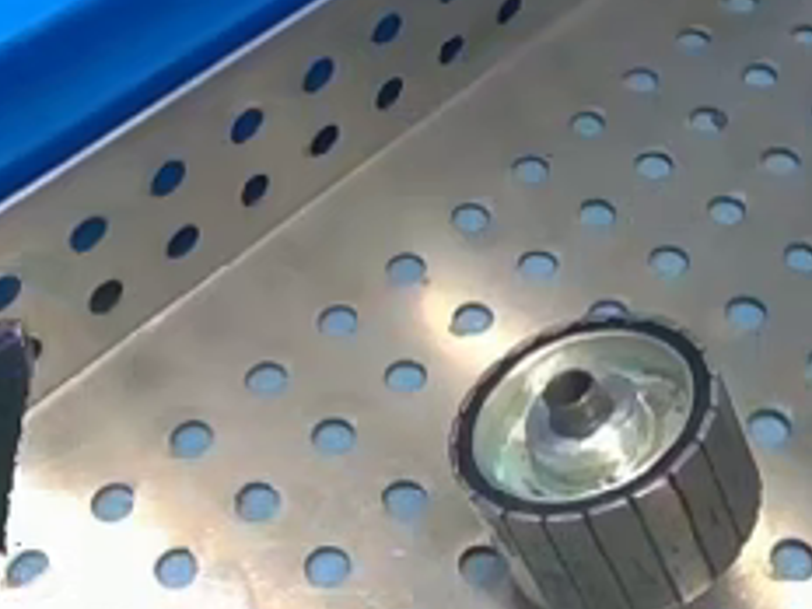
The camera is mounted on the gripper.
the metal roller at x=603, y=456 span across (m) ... 0.034
